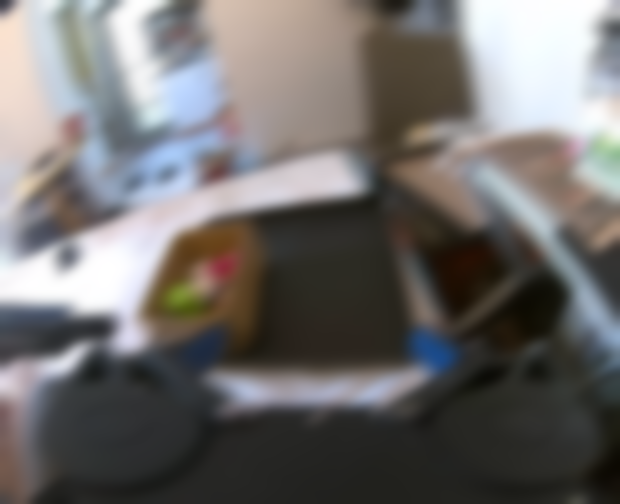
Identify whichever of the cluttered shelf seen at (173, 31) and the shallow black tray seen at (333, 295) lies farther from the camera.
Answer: The cluttered shelf.
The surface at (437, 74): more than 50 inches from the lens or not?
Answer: No.
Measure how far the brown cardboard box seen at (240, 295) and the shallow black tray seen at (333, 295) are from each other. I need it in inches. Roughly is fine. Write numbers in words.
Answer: Six inches.
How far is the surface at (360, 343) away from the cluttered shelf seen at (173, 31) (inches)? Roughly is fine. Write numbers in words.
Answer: One hundred thirty-six inches.
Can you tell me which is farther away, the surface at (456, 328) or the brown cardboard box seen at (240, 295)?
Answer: The surface at (456, 328).
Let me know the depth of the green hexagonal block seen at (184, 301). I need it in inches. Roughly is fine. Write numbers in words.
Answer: Seventeen inches.
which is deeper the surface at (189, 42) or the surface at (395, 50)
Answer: The surface at (189, 42).
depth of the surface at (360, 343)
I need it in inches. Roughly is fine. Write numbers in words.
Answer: Sixteen inches.
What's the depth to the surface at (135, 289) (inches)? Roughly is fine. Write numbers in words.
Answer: Twenty-two inches.
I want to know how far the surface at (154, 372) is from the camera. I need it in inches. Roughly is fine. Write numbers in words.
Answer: Three inches.
